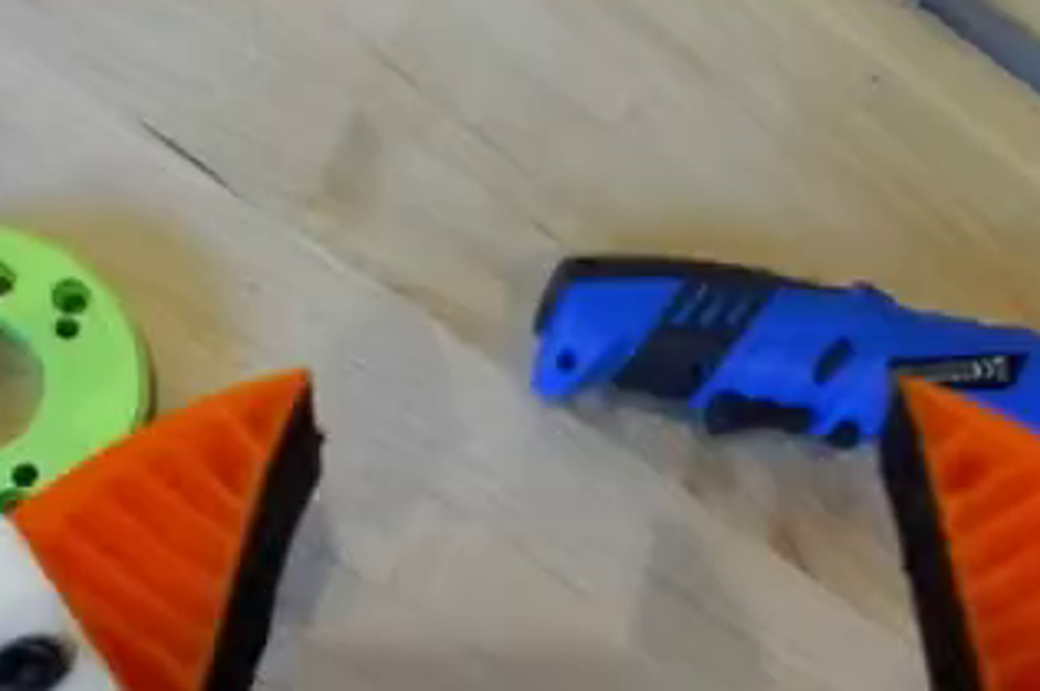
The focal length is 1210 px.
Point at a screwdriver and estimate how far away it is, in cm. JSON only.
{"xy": [771, 353], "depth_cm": 34.4}
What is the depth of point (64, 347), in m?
0.32
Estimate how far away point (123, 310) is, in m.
0.33
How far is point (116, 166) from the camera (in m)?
0.35
